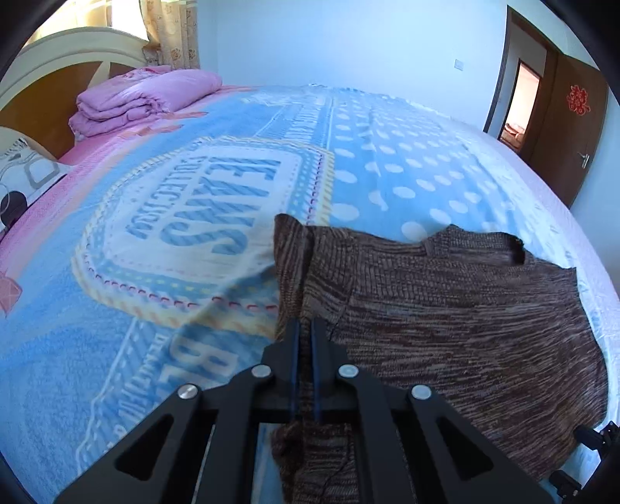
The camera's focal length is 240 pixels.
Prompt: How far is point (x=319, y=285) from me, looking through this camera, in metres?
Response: 0.152 metres.

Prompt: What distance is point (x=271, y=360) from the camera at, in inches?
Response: 3.2 inches.

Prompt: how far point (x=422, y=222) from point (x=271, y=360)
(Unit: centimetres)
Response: 23.5 centimetres.

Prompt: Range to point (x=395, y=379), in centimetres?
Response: 12.1 centimetres.

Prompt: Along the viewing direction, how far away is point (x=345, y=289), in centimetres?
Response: 15.6 centimetres.

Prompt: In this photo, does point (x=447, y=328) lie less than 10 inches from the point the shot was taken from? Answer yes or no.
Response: Yes.

